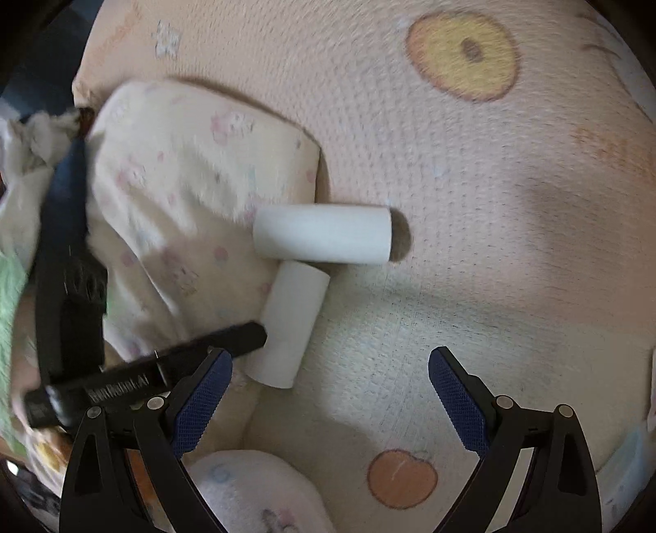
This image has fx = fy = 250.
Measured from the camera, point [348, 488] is 14.2 cm away.
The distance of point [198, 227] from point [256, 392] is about 14.2 cm.
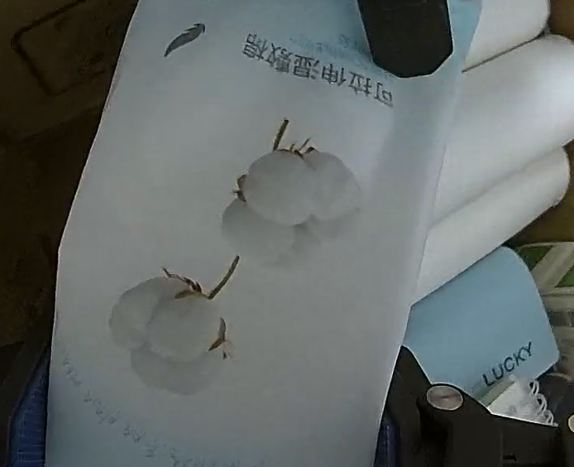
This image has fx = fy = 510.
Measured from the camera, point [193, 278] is 9.0 cm away.
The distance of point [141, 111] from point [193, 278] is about 3.4 cm.
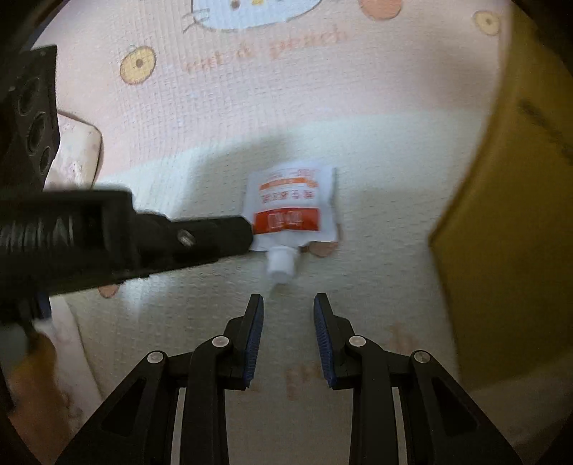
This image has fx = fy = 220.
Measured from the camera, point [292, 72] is 25.3 cm away.
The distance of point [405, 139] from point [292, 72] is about 18.5 cm.
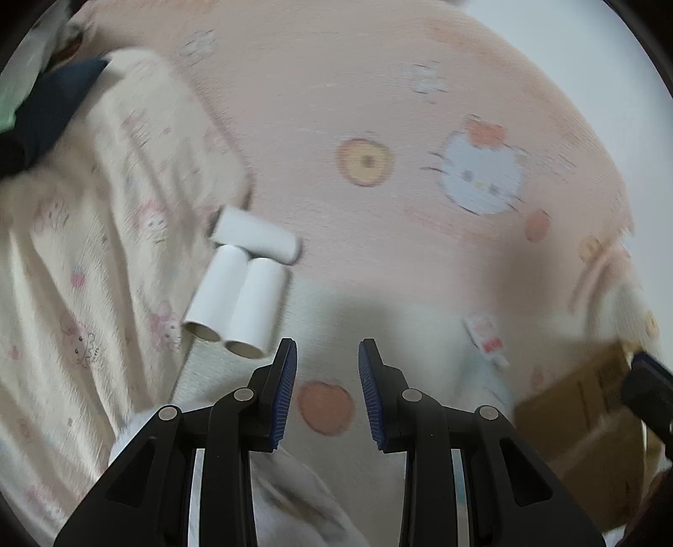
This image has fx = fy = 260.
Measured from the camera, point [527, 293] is 40.1 cm away.
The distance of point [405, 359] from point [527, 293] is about 32.6 cm.
